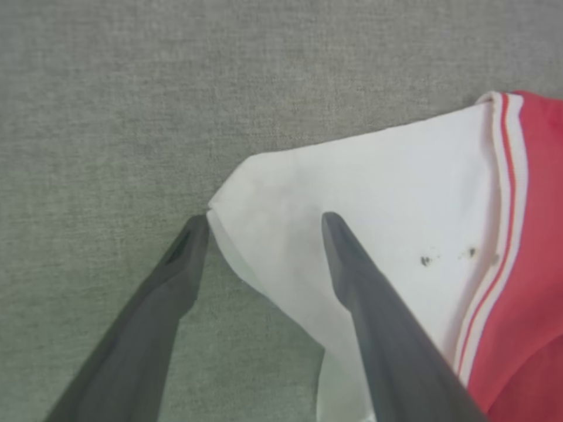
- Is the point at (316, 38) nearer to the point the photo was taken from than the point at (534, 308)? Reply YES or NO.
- YES.
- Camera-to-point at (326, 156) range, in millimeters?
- 117 millimetres.
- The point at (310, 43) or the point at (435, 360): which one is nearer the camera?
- The point at (435, 360).
